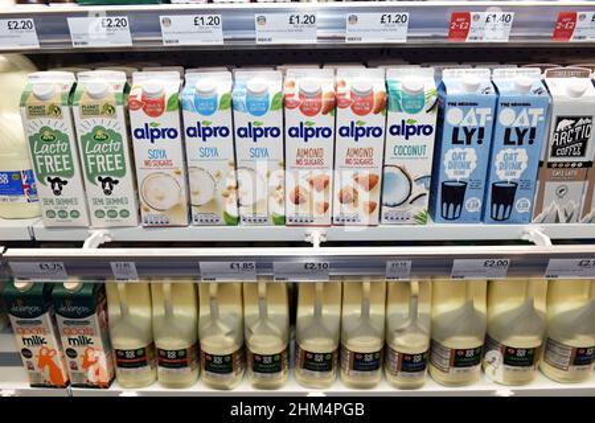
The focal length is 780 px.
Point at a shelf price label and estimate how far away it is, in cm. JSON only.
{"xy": [376, 28], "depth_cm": 110.6}
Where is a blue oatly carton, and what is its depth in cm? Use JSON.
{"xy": [462, 146], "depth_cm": 117.4}
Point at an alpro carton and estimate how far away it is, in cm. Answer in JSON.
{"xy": [358, 146], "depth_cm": 117.2}
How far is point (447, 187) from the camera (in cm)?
119.9
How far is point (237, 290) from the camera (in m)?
1.279
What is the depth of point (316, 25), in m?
1.106
